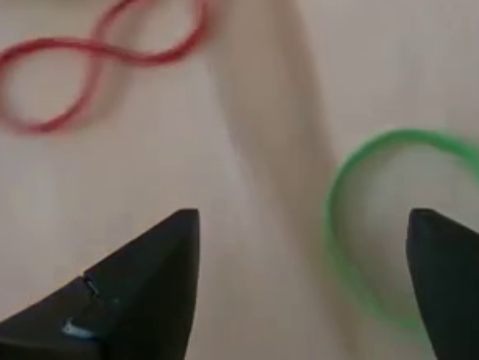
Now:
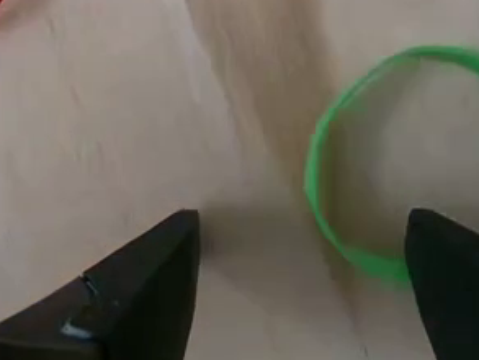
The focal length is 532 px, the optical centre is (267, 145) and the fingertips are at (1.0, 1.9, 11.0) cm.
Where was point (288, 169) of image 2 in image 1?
[297, 231]
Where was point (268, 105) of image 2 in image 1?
[283, 180]
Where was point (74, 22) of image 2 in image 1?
[135, 125]
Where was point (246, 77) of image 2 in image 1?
[265, 162]
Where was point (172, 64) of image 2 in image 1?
[208, 154]
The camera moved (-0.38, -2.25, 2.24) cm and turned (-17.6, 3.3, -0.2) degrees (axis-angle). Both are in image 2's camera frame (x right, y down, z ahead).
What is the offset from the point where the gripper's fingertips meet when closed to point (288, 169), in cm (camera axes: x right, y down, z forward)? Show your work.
In image 1: (297, 231)
Lens distortion: small
Without the rotation = (297, 231) rotated by (17.6, -3.3, 0.2) degrees = (266, 66)
Disparity in y = 66 − 169 = -103 px
Pixels from centre = 66 − 145 = -79 px
Depth = (focal length × move down − pixels from centre × move ahead) ÷ disparity = (532 × (-2.25) − (-79) × 2.24) ÷ (-103) = (-1197 − (-176.96)) ÷ (-103) = -1020.04 ÷ (-103) = 9.9 cm
Right of the camera = (x − centre x) × depth ÷ focal length = (288 − 267) × 9.9 ÷ 532 = 0.4 cm
Down from the camera = (y − centre y) × depth ÷ focal length = (169 − 145) × 9.9 ÷ 532 = 0.4 cm
From the fingertips = (right, down, depth) − fingertips = (0.4, 0.4, 9.9) − (1.0, 1.9, 11.0) = (-0.6, -1.5, -1.1) cm
Between the fingers? maybe
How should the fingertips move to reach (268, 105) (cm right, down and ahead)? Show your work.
In image 1: (283, 180)
Lens distortion: small
Without the rotation = (283, 180) rotated by (17.6, -3.3, 0.2) degrees = (252, 14)
Disparity in y = 14 − 105 = -91 px
Pixels from centre = 14 − 145 = -131 px
Depth = (focal length × move down − pixels from centre × move ahead) ÷ disparity = (532 × (-2.25) − (-131) × 2.24) ÷ (-91) = (-1197 − (-293.44)) ÷ (-91) = -903.56 ÷ (-91) = 9.9 cm
Right of the camera = (x − centre x) × depth ÷ focal length = (268 − 267) × 9.9 ÷ 532 = 0.0 cm
Down from the camera = (y − centre y) × depth ÷ focal length = (105 − 145) × 9.9 ÷ 532 = -0.7 cm
From the fingertips = (right, down, depth) − fingertips = (0.0, -0.7, 9.9) − (1.0, 1.9, 11.0) = (-1.0, -2.6, -1.1) cm
Between the fingers? no
